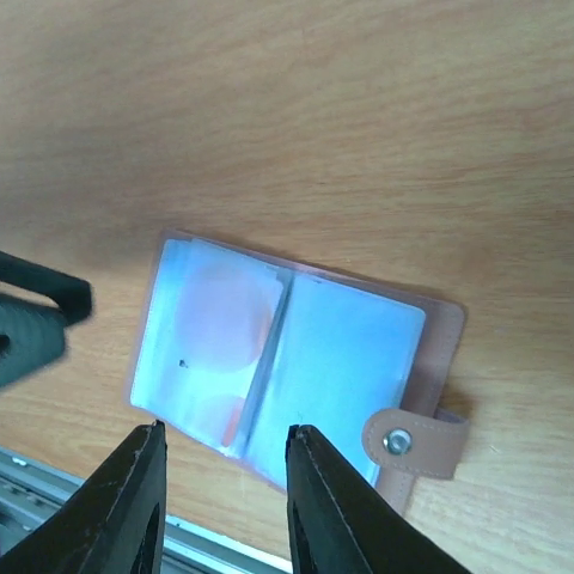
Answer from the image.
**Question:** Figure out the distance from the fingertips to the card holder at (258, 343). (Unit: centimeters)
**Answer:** 12.7 centimeters

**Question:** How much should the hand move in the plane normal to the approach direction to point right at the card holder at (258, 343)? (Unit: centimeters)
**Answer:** right 1.5 centimeters, then down 5.0 centimeters

